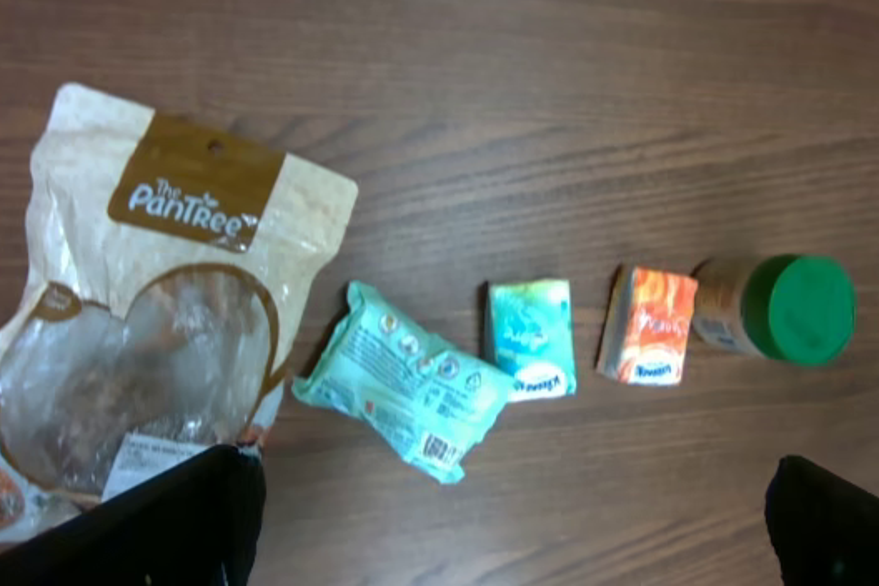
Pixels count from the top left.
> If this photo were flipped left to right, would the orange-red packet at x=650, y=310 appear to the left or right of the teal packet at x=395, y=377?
left
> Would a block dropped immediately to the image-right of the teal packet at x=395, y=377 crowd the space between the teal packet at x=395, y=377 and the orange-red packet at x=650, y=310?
yes
